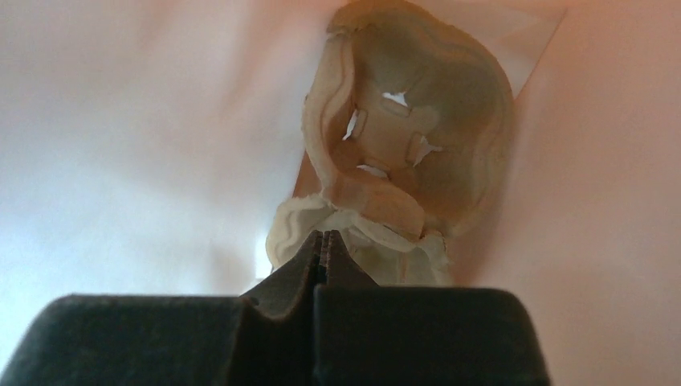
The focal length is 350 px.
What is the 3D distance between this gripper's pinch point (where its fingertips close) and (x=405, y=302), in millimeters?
117

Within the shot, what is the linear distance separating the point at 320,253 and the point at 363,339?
85 millimetres

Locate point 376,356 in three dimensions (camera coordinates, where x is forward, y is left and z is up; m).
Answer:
(0.030, -0.003, -0.014)

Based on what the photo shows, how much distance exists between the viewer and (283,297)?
0.078 m

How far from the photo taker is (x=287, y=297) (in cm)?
7.8

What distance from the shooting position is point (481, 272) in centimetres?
24.8

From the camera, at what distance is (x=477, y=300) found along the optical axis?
34mm

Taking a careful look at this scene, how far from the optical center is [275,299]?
0.077m

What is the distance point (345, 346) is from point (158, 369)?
0.016m

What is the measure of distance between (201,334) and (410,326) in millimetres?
19

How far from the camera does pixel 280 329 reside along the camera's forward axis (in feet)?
0.148

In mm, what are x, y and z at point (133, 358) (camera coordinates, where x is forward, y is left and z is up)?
(30, 18, -14)

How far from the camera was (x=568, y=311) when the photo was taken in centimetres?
24.7

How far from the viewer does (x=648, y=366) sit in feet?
0.788

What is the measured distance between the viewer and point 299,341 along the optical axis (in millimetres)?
49

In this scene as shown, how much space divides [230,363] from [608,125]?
11.45 inches

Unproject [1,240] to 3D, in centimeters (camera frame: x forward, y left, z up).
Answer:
(30.7, 30.3, -3.9)

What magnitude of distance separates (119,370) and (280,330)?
20 millimetres

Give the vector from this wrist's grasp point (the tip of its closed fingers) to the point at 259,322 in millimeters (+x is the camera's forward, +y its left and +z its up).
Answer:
(-108, 2, 3)

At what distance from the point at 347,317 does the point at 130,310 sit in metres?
0.021
